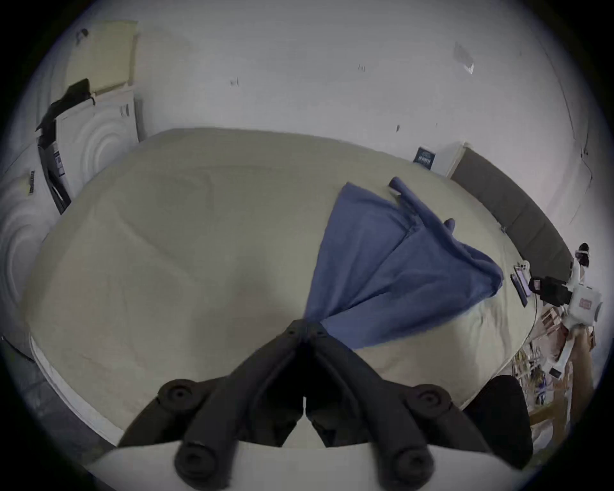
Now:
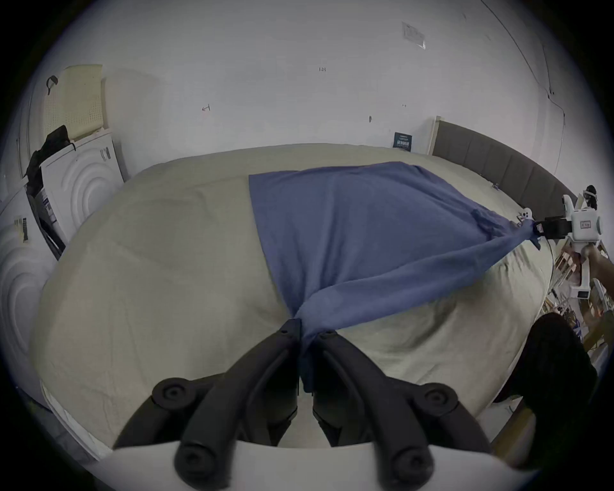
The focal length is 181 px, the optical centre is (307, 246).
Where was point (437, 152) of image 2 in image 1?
[456, 178]
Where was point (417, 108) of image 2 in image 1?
[447, 129]
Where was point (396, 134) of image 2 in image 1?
[420, 149]
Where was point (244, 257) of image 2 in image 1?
[238, 261]
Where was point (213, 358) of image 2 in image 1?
[197, 351]
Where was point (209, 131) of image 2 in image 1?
[233, 105]
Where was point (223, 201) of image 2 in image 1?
[229, 192]
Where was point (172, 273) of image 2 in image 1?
[170, 262]
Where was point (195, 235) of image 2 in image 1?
[197, 225]
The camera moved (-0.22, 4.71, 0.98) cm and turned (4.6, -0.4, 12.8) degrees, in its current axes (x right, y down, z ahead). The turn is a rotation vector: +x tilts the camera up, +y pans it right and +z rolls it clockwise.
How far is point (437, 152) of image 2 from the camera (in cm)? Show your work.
Same point in image 1: (456, 178)
Lens distortion: too large to triangulate
Estimated depth ≈ 100.8 cm
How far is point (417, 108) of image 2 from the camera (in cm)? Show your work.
Same point in image 1: (447, 129)
Lens distortion: too large to triangulate
Estimated depth ≈ 89.6 cm
